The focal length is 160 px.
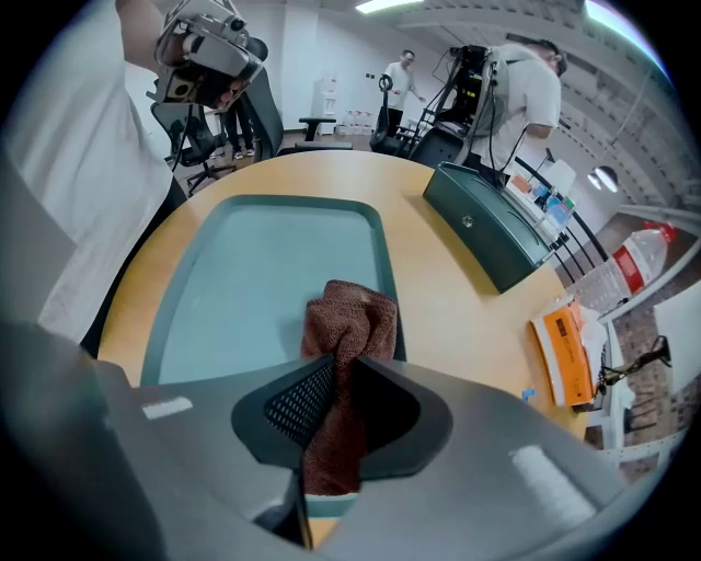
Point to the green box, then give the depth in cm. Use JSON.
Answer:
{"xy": [487, 232], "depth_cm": 21.7}

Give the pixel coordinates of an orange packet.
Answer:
[566, 354]

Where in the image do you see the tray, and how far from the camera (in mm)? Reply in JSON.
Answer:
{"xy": [262, 275], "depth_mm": 174}

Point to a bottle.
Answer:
[628,264]

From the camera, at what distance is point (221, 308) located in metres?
0.15

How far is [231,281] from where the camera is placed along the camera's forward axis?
6.45 inches

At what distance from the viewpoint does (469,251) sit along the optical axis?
0.836 ft

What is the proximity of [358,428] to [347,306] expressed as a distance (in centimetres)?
9.3

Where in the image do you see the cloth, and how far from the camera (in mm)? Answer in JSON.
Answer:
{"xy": [351, 313], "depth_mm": 120}

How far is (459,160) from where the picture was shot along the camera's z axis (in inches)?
22.26

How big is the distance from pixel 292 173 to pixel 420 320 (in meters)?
0.35

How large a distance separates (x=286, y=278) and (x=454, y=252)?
0.26 meters

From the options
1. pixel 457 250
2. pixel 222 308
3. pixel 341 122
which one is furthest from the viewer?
pixel 341 122

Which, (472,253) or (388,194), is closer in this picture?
(472,253)

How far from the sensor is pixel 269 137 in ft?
1.80

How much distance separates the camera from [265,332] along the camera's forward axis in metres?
0.14

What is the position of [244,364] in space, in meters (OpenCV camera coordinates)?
(-0.094, 0.081, 0.124)

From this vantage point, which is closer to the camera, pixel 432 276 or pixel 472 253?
pixel 432 276

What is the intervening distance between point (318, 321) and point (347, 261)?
10.1cm

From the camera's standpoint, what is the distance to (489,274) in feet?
0.75

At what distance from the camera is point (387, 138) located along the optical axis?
1.50m

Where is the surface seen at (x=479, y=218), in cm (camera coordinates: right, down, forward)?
(21.9, -9.5, 22.6)
